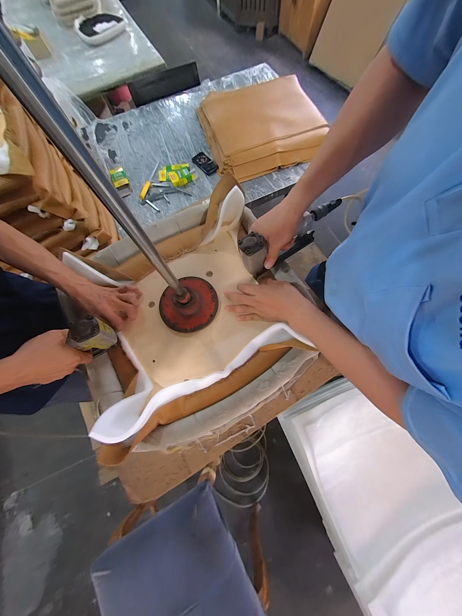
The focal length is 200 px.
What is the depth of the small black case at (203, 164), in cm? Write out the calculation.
Opposite edges: (195, 154), (215, 173)
True size ~ 15.5 cm
Apparent size = sqrt((215 - 195)**2 + (173 - 154)**2) = 28 px
Distance = focal length * true size / apparent size = 200 * 15.5 / 28 = 110.7 cm
